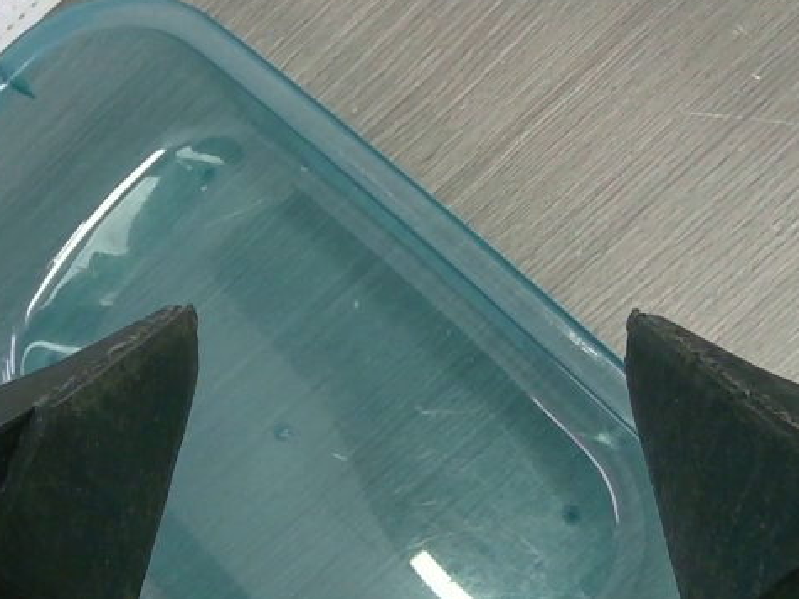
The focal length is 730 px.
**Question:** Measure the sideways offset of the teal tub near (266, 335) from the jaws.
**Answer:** left: 7.2 cm

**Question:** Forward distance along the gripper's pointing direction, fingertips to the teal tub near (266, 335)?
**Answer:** approximately 10.5 cm

